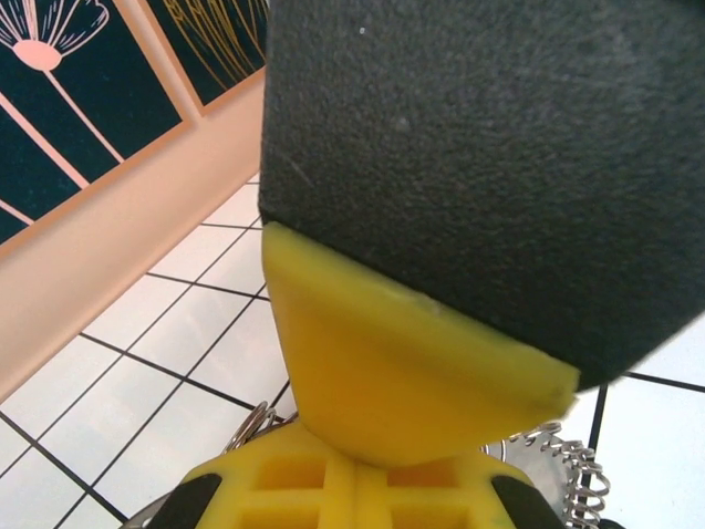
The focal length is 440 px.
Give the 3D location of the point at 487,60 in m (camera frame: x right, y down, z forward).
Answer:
(0.011, -0.017, 0.036)

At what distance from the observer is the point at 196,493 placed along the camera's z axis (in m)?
0.060

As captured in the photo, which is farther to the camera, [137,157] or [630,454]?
[137,157]

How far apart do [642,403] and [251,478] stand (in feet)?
0.806

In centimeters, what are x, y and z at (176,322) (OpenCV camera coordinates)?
(-17.7, 5.8, 43.8)

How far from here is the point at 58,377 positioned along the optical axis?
16.98 inches

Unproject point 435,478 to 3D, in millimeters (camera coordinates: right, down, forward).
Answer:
(13, 32, 66)

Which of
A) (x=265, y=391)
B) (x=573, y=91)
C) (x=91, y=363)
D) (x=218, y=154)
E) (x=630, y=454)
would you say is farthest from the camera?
(x=218, y=154)

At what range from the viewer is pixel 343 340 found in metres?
0.044

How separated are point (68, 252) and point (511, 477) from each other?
56.8 centimetres

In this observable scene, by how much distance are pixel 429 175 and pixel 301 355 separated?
0.084 feet

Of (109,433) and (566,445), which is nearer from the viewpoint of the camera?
(566,445)

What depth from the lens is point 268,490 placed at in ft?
0.200

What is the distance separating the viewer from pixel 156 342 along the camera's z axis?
422mm

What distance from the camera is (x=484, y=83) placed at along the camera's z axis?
0.037 meters

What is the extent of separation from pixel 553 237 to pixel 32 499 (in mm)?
424

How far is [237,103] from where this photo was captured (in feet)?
2.229

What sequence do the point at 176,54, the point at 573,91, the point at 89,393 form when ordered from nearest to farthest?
the point at 573,91, the point at 89,393, the point at 176,54

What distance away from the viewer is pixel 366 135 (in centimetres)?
3.9

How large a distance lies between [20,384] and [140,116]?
342mm

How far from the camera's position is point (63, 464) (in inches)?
13.39

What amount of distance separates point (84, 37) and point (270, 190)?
1.983 ft

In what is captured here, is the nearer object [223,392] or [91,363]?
[223,392]
